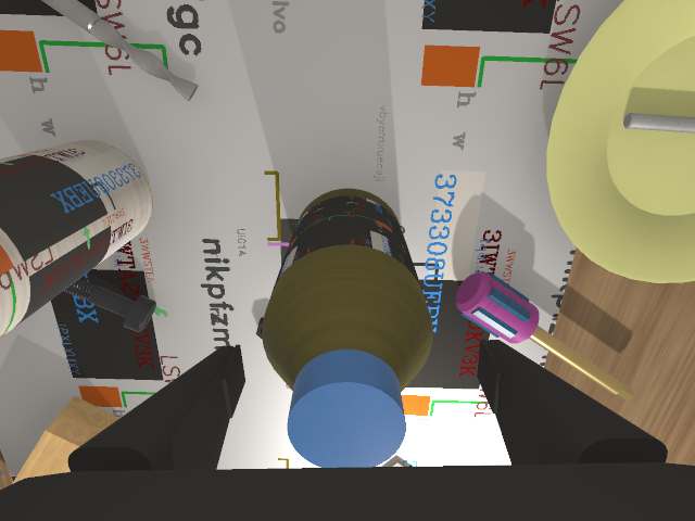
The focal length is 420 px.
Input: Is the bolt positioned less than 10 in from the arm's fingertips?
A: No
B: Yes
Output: B
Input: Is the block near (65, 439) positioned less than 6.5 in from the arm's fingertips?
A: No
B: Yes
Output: A
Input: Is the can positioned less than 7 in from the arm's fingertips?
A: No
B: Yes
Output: B
